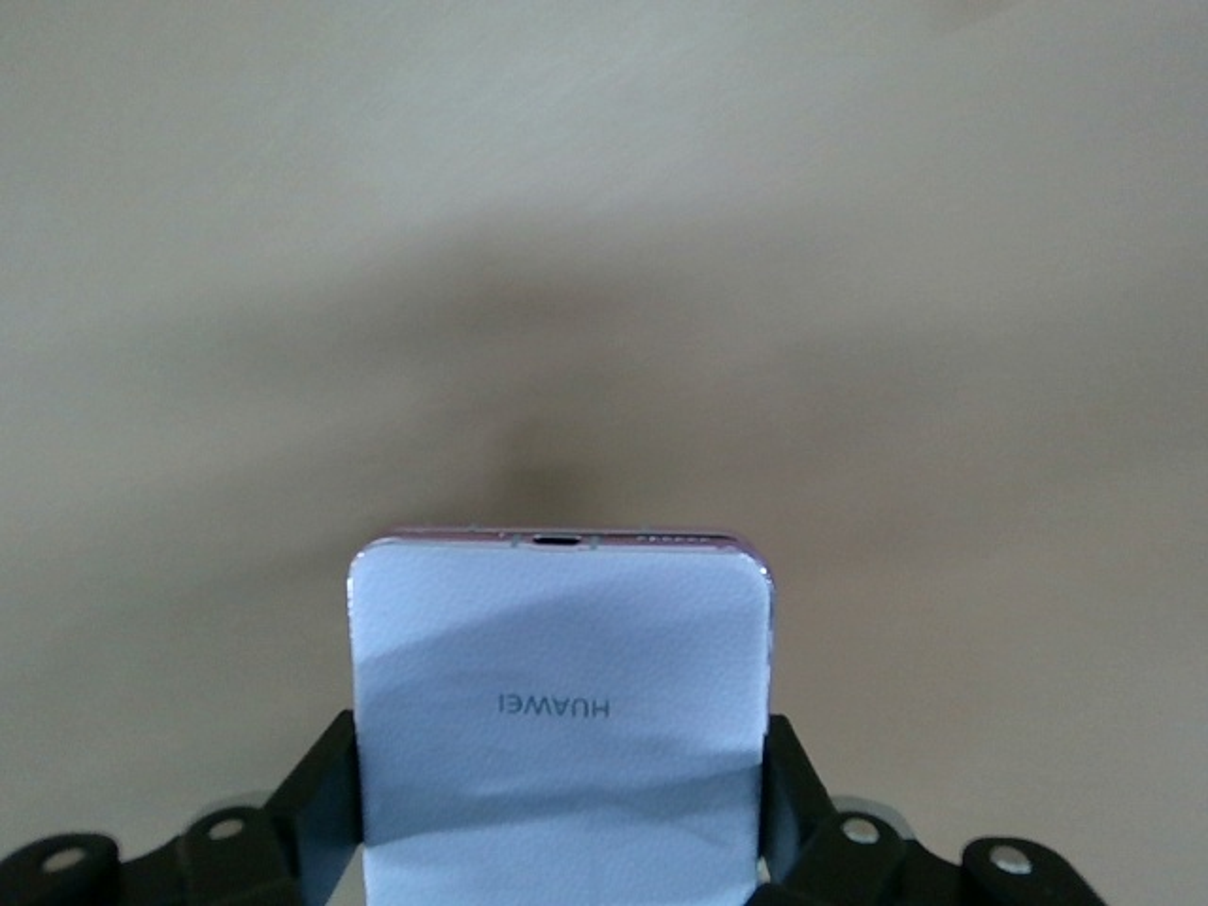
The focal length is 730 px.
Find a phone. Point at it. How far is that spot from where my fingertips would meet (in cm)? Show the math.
Where the fingertips would meet: at (564, 737), depth ≈ 16.4 cm
Phone: at (559, 687), depth ≈ 12.7 cm
Ahead = object depth − fingertip depth = 12.7 − 16.4 = -3.7 cm
Right of the fingertips ≈ 0.2 cm
Down from the fingertips ≈ -2.3 cm
Total distance = √(ahead² + right² + down²) = √((-3.7)² + 0.2² + (-2.3)²) = 4.4 cm
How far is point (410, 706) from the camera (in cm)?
13.0
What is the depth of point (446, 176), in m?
0.210
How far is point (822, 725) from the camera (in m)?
0.290
